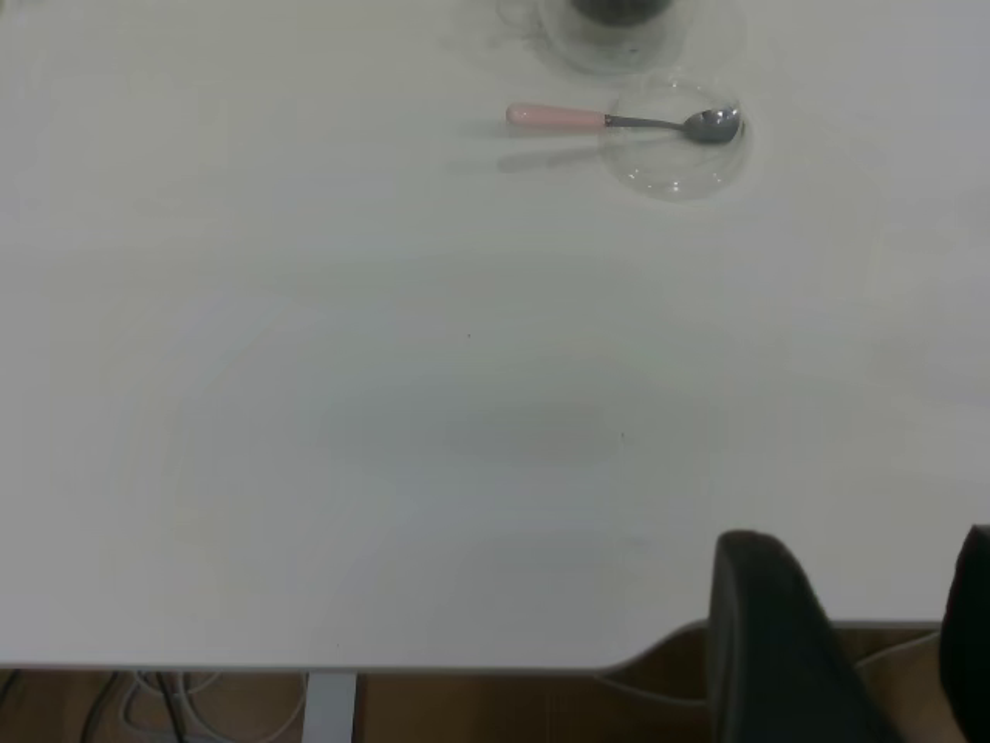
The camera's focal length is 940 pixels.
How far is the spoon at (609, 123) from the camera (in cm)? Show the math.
True size ≈ 14.0 cm
Edges: (507, 121), (739, 126)
Apparent size = √((739 − 507)² + (126 − 121)²) = 232 px
Distance = focal length × true size ÷ apparent size = 940 × 14.0 ÷ 232 = 56.7 cm
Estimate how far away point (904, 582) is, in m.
0.461
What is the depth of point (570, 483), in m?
0.485
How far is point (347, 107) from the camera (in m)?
0.589
